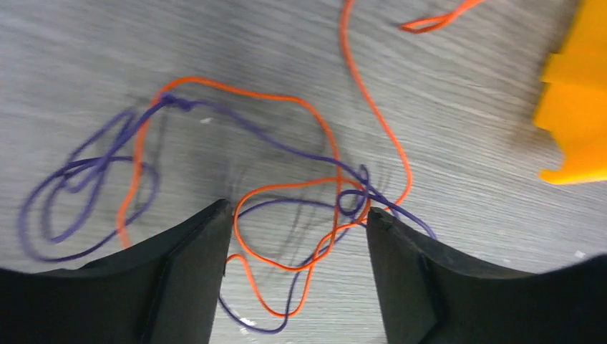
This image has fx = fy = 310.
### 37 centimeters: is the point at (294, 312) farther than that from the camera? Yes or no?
no

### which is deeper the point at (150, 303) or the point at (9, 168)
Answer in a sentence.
For the point at (150, 303) versus the point at (9, 168), the deeper object is the point at (9, 168).

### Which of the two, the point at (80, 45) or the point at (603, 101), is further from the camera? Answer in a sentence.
Of the point at (80, 45) and the point at (603, 101), the more remote from the camera is the point at (603, 101).

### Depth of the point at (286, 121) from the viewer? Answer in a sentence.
The distance from the camera to the point at (286, 121) is 14.2 centimeters.

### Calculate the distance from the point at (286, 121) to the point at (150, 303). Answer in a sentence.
A string stretched from the point at (286, 121) to the point at (150, 303) would measure 9.3 centimeters.

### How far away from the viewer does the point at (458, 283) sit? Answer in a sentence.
The point at (458, 283) lies at roughly 6.0 centimeters from the camera.

